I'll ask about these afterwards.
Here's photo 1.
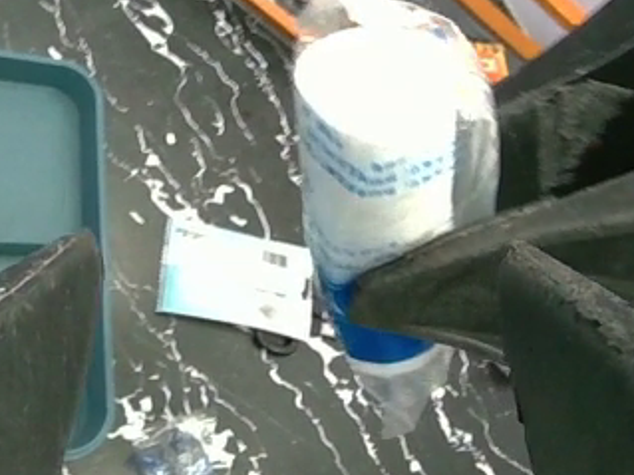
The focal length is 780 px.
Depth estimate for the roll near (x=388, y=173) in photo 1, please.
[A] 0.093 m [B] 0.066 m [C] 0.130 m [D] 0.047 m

C

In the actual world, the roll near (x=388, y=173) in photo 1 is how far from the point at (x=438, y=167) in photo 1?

0.009 m

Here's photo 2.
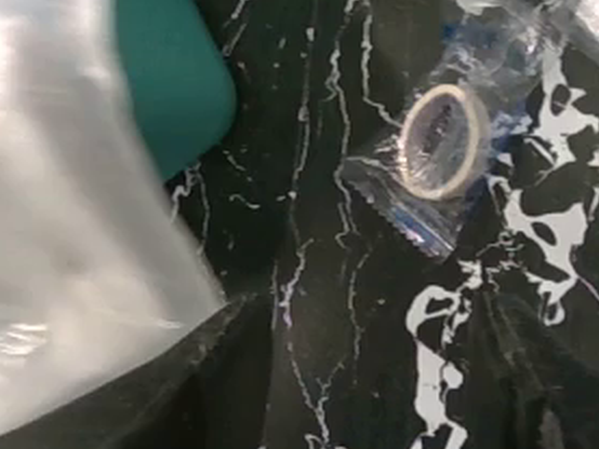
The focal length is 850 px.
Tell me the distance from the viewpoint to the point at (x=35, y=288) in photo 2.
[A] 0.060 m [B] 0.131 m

B

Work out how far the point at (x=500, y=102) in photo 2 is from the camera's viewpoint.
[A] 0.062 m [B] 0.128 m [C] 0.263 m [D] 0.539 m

C

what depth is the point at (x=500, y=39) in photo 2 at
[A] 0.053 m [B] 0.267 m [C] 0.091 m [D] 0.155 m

B

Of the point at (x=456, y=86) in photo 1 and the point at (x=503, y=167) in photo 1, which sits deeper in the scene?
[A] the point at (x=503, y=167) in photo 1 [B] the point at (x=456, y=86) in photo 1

A

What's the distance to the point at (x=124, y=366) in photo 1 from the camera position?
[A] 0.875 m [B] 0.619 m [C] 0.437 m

C

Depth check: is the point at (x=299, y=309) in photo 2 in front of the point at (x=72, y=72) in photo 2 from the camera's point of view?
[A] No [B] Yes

A

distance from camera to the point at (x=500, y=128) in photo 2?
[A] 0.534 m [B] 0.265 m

B

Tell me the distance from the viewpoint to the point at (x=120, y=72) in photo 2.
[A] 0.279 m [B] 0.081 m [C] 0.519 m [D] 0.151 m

A

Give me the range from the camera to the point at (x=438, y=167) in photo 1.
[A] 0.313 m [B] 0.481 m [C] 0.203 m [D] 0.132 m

D

